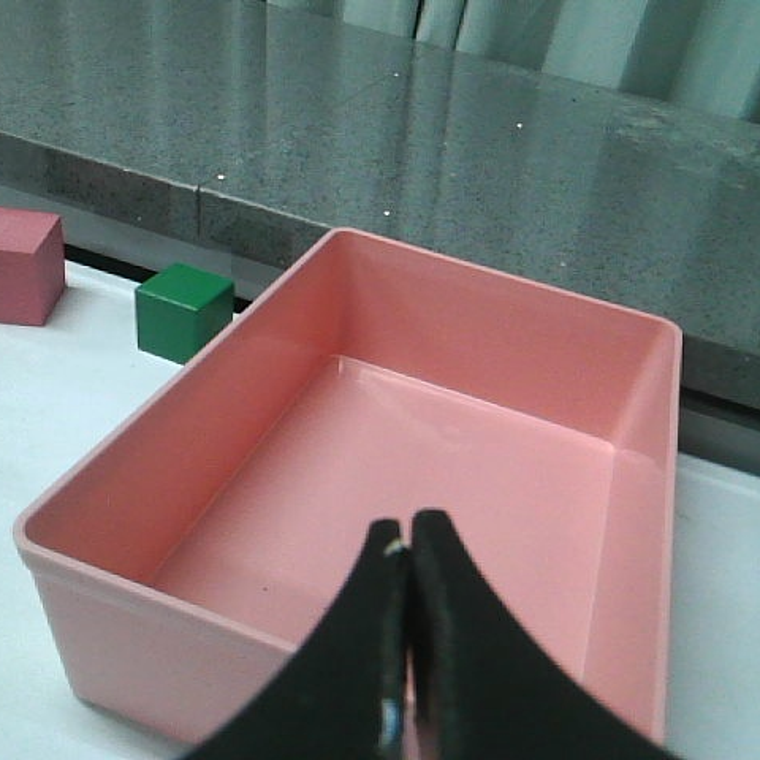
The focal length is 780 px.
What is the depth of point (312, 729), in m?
0.07
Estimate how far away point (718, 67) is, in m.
1.03
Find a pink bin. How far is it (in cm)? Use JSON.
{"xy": [399, 379], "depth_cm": 56.6}
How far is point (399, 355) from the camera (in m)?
0.56
